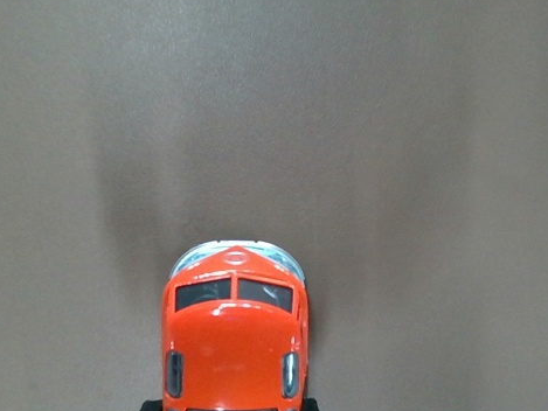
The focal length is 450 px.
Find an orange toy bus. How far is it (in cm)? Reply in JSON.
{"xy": [234, 297], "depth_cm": 13.3}
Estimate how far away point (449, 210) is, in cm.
16.9
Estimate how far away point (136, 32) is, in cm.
15.7
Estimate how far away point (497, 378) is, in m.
0.180
